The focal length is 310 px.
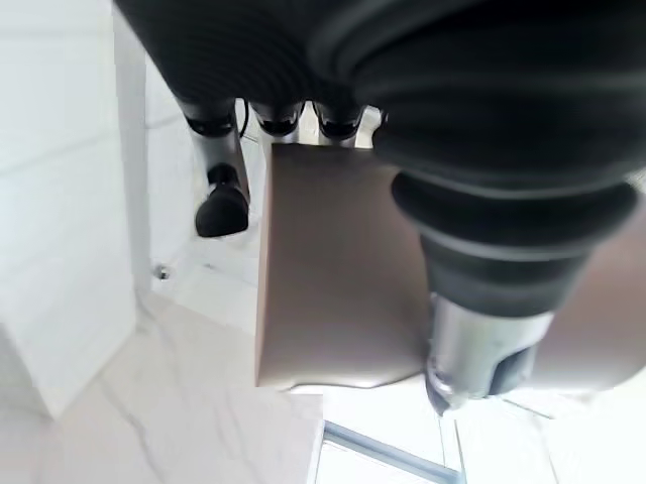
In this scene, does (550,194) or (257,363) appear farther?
(257,363)

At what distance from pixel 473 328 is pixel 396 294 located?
0.084 feet

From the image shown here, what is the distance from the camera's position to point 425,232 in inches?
2.45

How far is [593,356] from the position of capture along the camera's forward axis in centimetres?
10.5

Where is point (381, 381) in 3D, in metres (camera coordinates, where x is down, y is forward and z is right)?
(0.039, 0.103, 0.018)

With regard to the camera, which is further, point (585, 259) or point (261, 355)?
point (261, 355)

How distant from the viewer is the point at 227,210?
0.121m

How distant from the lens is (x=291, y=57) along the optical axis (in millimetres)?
62

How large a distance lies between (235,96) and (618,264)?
0.412 ft

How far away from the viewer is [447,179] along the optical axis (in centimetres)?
5.4

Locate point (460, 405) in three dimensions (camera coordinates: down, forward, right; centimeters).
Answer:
(4.3, 9.5, 4.0)

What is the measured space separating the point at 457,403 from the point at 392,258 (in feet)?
0.154

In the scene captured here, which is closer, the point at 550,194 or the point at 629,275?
the point at 550,194

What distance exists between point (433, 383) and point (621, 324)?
0.218ft

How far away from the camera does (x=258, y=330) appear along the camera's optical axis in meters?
0.103

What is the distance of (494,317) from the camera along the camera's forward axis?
67mm

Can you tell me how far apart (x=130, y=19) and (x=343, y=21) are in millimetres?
45

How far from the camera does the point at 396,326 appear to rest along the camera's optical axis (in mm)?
94

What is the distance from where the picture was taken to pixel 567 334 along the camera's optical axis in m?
0.103

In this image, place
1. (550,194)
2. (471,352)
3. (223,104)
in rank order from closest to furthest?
(550,194) < (471,352) < (223,104)

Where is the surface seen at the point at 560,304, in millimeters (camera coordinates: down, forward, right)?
(9, 68, 50)

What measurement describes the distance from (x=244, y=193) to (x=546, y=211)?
4.67 inches

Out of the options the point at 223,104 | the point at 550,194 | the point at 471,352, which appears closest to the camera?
the point at 550,194
